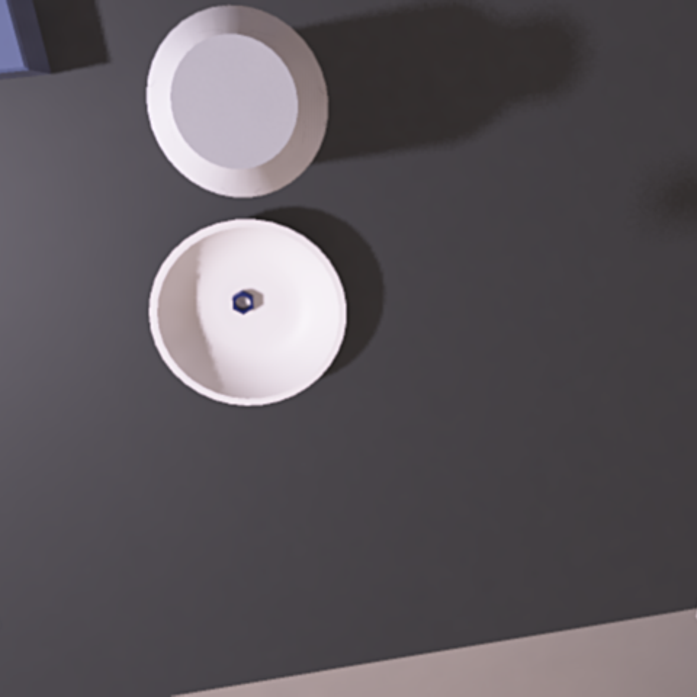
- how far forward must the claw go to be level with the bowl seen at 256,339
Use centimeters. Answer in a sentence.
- Looking down the gripper's axis, the fingertips are behind the bowl seen at 256,339 by 21 centimeters.
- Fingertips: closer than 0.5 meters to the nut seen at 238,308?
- Yes.
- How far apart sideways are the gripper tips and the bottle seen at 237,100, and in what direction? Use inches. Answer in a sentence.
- The left/right displacement of the bottle seen at 237,100 relative to the tool tip is 1 inch left.
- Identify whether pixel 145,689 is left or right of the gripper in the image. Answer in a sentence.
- In the photo, pixel 145,689 is found to the left of the gripper.
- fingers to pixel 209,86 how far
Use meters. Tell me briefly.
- Straight-line range from the fingertips to pixel 209,86: 0.11 meters.
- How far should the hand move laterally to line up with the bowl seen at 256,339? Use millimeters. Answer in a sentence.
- Centering the tool tip on the bowl seen at 256,339 calls for a sideways translation of 42 millimeters left.
